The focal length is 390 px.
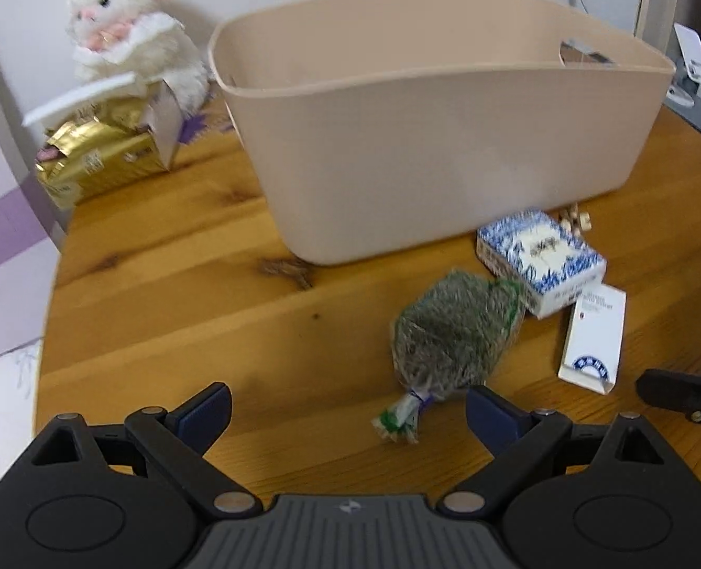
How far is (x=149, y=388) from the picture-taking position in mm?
195

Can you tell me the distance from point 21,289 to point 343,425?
1.959ft

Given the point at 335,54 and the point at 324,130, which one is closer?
the point at 324,130

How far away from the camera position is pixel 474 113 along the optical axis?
15.4cm

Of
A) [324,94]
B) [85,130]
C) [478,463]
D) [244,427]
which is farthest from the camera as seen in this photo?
[85,130]

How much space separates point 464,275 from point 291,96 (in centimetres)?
11.3

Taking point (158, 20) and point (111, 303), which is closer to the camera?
point (111, 303)

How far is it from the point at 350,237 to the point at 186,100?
0.304 metres

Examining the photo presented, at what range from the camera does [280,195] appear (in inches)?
7.18

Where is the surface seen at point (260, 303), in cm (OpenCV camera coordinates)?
(-5.2, 1.1, 22.4)

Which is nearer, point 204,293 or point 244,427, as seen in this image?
point 244,427

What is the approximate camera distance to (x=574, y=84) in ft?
0.488

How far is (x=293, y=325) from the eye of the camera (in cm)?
21.3

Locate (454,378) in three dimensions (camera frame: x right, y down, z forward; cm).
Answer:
(4.5, 4.1, 16.3)

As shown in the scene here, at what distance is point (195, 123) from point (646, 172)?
461 mm

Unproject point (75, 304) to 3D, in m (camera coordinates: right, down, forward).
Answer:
(-0.205, 0.014, 0.240)

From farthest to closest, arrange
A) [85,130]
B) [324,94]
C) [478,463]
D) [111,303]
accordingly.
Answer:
1. [85,130]
2. [111,303]
3. [478,463]
4. [324,94]

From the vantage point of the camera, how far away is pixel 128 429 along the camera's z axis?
0.081 meters

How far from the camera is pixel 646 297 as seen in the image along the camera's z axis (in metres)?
0.200

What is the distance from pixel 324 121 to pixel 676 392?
188 millimetres

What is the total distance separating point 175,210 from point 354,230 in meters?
0.169

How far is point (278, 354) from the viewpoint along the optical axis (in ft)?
0.667

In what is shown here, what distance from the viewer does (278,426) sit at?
17.8 centimetres
